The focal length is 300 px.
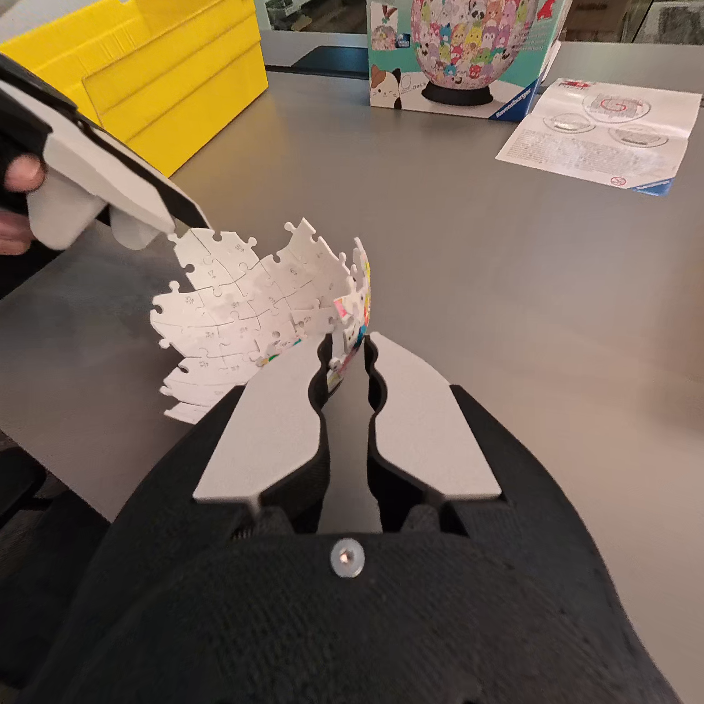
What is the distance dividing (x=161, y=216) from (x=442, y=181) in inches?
10.10

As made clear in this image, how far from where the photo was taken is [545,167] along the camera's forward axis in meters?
0.290

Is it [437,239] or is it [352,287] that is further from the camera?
[437,239]

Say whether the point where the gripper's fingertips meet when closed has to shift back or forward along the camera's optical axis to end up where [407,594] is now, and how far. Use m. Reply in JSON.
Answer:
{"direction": "back", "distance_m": 0.099}

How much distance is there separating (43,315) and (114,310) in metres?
0.066

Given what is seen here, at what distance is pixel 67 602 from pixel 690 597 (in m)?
0.419

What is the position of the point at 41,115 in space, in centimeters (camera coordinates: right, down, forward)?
(-14.5, -11.1, 13.8)

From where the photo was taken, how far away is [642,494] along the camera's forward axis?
5.89 inches

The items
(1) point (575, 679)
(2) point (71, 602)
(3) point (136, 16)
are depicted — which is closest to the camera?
(1) point (575, 679)

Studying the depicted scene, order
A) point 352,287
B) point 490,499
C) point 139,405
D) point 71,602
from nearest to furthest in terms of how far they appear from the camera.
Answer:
point 490,499 < point 352,287 < point 139,405 < point 71,602

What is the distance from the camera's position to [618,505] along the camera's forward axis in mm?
149

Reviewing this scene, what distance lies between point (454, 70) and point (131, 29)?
46.7 centimetres

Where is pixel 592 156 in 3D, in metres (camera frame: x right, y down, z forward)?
(0.234, -0.191, 0.288)

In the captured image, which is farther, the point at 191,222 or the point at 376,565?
the point at 191,222

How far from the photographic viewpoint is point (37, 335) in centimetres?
24.6

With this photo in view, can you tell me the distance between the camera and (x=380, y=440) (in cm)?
7.6

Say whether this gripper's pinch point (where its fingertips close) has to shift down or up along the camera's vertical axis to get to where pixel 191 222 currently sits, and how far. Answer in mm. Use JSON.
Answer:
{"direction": "up", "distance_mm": 84}

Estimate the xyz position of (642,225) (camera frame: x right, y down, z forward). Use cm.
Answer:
(23.6, -10.3, 24.0)

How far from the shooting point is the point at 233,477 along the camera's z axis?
0.068 meters

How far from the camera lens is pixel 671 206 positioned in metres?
0.247

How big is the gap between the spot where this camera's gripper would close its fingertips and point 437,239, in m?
0.162

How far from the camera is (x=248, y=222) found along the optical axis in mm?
294

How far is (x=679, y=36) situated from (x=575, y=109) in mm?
3247

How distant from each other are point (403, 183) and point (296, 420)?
29.7 cm

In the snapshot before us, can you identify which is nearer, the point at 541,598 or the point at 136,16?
the point at 541,598

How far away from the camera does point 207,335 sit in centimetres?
18.5

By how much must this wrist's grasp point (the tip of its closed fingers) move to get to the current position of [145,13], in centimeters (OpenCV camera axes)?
(-30.0, -48.6, 28.5)
